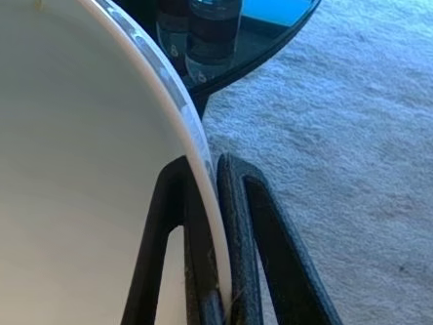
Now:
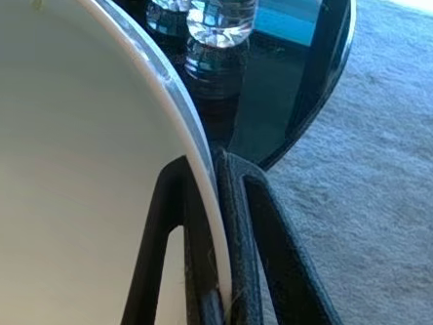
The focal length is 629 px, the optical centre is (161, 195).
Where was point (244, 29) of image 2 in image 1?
out of view
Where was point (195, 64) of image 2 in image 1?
out of view
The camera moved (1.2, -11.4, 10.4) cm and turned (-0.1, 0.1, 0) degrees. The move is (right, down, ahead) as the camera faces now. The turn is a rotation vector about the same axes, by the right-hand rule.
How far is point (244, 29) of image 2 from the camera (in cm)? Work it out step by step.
Match in image 1: out of view, so can't triangulate
Depth by eye ≈ 60.0 cm
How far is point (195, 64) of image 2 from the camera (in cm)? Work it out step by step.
Match in image 1: out of view, so can't triangulate
Depth by eye ≈ 61.2 cm
